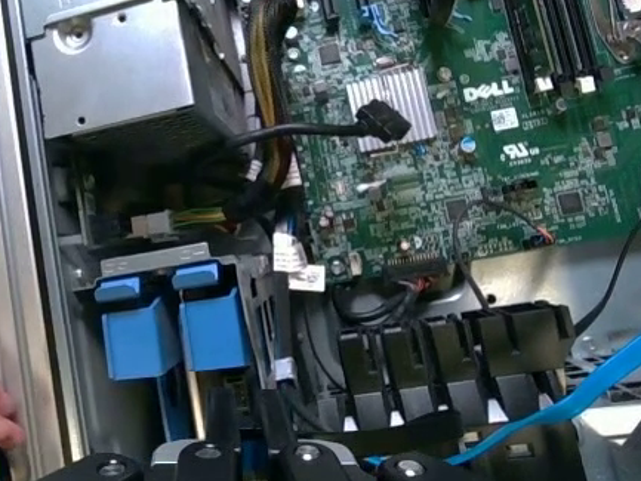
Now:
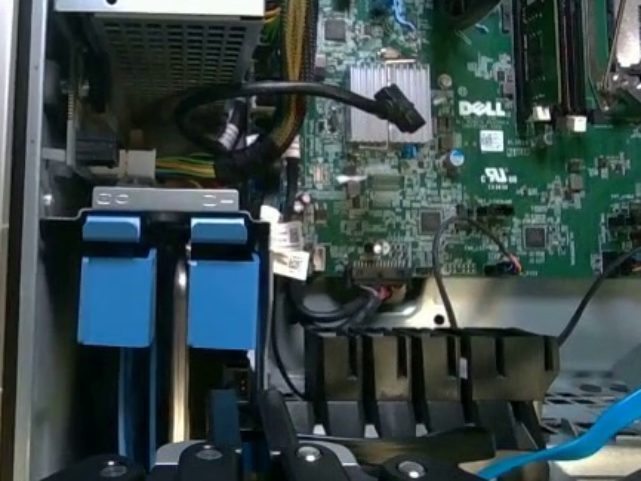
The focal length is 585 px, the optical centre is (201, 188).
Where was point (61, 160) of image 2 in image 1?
[80, 242]
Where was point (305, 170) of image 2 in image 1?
[327, 186]
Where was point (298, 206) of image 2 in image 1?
[324, 221]
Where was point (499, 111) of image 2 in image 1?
[507, 89]
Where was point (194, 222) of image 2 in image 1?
[177, 274]
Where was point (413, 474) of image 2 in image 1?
on the gripper
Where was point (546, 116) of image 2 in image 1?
[548, 85]
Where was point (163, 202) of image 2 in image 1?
[152, 262]
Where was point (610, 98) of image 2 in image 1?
[626, 47]
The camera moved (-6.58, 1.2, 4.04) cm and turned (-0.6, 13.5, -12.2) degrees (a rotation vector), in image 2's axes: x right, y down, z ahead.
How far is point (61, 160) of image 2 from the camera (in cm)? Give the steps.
In image 1: (80, 242)
Lens distortion: small
Corrected for the turn = (80, 242) rotated by (0.6, -13.5, 12.2) degrees = (-82, 196)
Disparity in x = -82 - 61 = -143 px
Pixels from centre = -82 - 201 = -283 px
Depth = (focal length * move right - pixels from centre * move ahead) / disparity = (585 * (-6.58) - (-283) * 4.04) / (-143) = (-3849.3 - (-1143.32)) / (-143) = -2705.98 / (-143) = 18.9 cm
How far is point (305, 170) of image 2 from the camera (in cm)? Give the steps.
In image 1: (327, 186)
Lens distortion: small
Corrected for the turn = (327, 186) rotated by (0.6, -13.5, 12.2) degrees = (187, 192)
Disparity in x = 187 - 305 = -118 px
Pixels from centre = 187 - 201 = -14 px
Depth = (focal length * move right - pixels from centre * move ahead) / disparity = (585 * (-6.58) - (-14) * 4.04) / (-118) = (-3849.3 - (-56.56)) / (-118) = -3792.74 / (-118) = 32.1 cm
